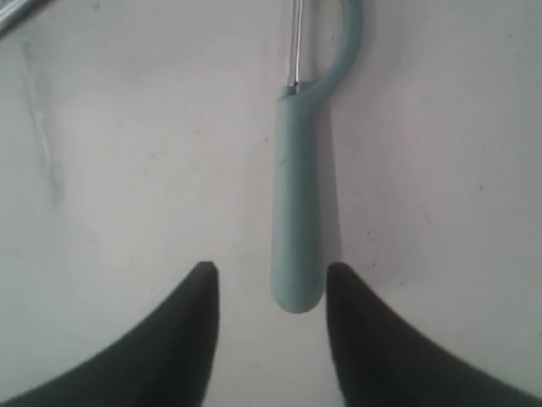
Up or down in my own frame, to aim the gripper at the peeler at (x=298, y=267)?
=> Down
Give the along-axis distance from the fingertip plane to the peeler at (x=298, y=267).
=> 55 mm
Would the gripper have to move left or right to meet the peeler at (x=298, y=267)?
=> Right
